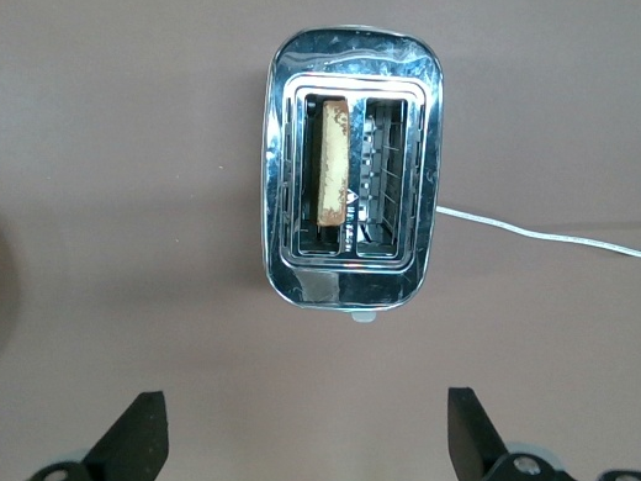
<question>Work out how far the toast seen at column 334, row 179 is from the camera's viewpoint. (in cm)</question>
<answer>39</answer>
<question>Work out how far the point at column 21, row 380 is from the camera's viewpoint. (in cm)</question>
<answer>65</answer>
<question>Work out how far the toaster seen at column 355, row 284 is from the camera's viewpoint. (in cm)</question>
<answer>43</answer>
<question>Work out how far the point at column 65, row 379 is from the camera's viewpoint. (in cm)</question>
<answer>65</answer>
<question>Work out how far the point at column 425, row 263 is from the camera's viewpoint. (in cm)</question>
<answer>43</answer>
